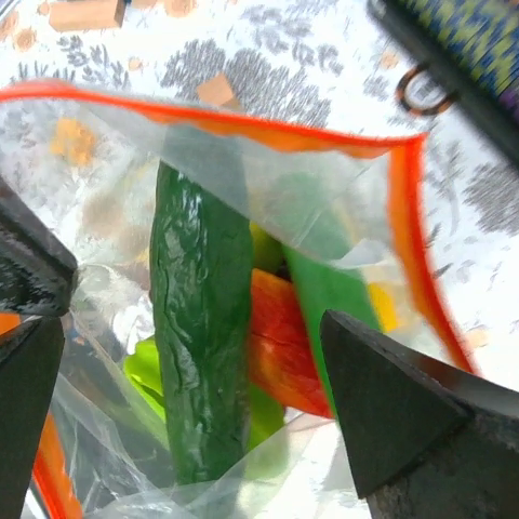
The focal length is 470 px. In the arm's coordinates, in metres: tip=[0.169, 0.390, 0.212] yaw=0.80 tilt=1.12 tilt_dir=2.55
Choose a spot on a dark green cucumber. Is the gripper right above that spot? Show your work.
Dark green cucumber: at (199, 237)
Going straight down, the gripper lands at: (220, 329)
Offset right in the image: about -0.003 m
Offset up in the image: about 0.032 m
Image right, in the arm's axes = (cos(yaw), sin(yaw)) = (cos(0.80), sin(0.80)) = (0.697, 0.717)
Image up, in the arm's axes = (-sin(yaw), cos(yaw)) = (-0.717, 0.697)
Move = offset right * image right + offset up * image up = -0.003 * (0.697, 0.717) + 0.032 * (-0.717, 0.697) = (-0.025, 0.020) m
New position = tip + move = (0.169, 0.390) + (-0.025, 0.020) = (0.144, 0.410) m
Distance to move = sqrt((-0.025)^2 + 0.020^2) = 0.032 m
Lined up (within 0.02 m)? 0.032 >= 0.02, so no
